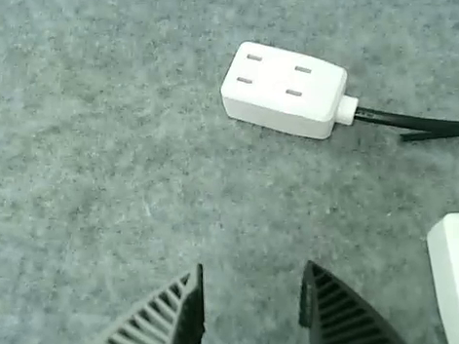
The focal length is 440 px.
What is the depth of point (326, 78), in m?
0.182
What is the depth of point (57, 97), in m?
0.207
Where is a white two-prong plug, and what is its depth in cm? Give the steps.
Pixel: (289, 93)
Opposite edges: (226, 75), (354, 109)
Apparent size = sqrt((354 - 226)**2 + (109 - 75)**2) = 132 px
Physical size ~ 5.6 cm
Depth = focal length * physical size / apparent size = 440 * 5.6 / 132 = 18.7 cm
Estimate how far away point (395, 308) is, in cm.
16.6
